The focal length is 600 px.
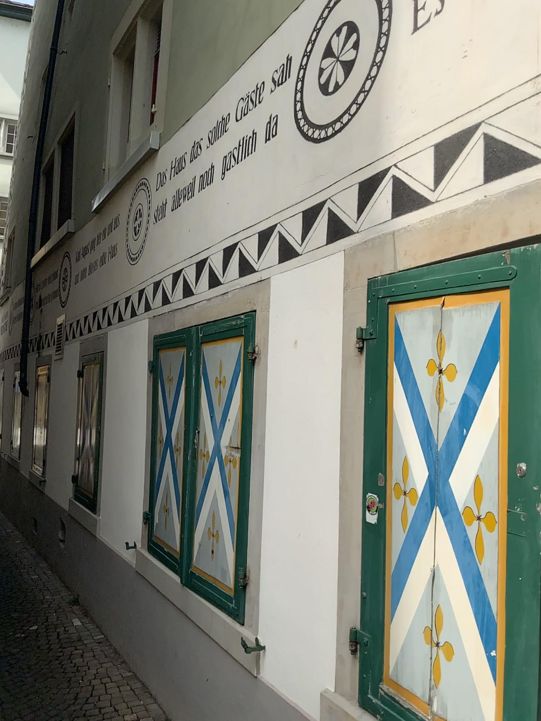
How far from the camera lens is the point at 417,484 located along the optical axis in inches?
75.8

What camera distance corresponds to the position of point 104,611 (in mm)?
4871

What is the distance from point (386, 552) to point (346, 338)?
30.6 inches

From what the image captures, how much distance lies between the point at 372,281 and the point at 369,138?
22.0 inches

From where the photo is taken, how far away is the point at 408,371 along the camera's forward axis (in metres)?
1.99

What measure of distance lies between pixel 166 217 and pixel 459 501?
3135 mm

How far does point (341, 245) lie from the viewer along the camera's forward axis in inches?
93.4

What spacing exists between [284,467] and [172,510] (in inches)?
53.0

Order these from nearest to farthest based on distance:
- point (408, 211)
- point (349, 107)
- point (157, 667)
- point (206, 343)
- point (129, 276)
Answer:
point (408, 211) < point (349, 107) < point (206, 343) < point (157, 667) < point (129, 276)

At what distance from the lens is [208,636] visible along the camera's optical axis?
124 inches

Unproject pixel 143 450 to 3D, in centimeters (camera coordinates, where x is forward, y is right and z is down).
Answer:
(429, -90, 70)

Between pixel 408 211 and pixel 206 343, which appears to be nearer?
pixel 408 211

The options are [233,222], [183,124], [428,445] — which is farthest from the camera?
[183,124]

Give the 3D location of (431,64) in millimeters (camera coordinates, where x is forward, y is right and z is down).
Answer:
(2014, 542, -966)

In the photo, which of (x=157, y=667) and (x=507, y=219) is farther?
(x=157, y=667)

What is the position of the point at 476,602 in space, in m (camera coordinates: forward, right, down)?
(1.68, 0.58, 0.70)

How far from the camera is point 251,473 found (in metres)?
2.94

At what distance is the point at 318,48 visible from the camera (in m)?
2.68

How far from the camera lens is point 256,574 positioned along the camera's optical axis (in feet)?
9.12

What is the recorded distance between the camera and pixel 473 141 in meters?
1.81

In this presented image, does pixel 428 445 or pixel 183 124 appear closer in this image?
pixel 428 445

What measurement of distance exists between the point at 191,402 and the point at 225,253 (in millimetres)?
907

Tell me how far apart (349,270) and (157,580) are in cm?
258
